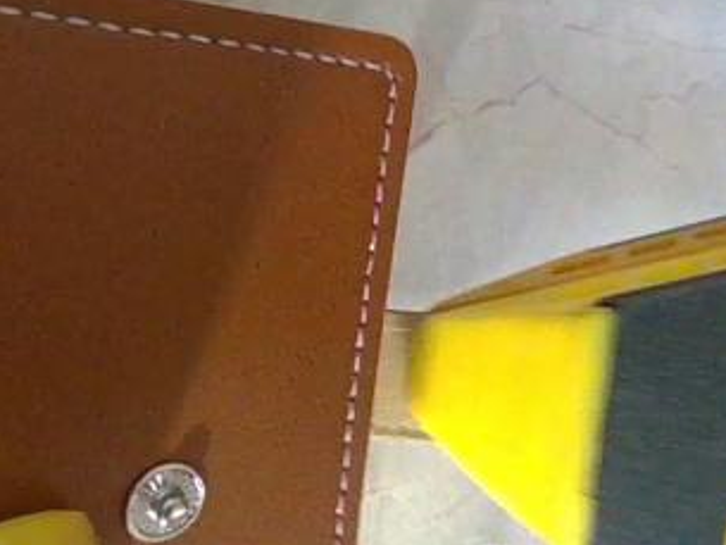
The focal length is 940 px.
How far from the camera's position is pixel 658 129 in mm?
267

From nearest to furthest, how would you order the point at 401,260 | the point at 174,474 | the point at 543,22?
the point at 174,474 → the point at 401,260 → the point at 543,22

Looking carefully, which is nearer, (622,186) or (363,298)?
(363,298)

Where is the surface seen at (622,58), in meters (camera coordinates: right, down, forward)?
(0.069, -0.057, 0.244)

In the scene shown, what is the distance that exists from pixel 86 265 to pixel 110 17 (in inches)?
0.91

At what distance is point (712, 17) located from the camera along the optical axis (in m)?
0.290

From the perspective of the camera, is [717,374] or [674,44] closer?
[717,374]

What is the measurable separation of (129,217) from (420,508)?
0.124m

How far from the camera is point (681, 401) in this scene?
0.119 metres

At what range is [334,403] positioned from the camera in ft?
0.366

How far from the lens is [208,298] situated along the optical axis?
0.098 metres

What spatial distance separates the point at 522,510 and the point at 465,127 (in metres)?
0.088

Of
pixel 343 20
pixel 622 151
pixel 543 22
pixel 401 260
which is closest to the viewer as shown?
pixel 343 20

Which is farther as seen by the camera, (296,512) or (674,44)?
(674,44)

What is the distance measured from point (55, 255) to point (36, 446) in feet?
0.060

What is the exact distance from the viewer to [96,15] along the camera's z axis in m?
0.084

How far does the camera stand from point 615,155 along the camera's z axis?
248 millimetres

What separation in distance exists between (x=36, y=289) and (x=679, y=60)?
0.233m

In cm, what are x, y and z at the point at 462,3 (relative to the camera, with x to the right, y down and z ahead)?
(2.0, -5.4, 18.5)

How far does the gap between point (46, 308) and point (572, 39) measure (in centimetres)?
16.7

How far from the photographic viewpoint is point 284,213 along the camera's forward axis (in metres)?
0.101

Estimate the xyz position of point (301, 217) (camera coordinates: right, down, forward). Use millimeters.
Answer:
(-7, -6, 102)

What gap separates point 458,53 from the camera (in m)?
0.186
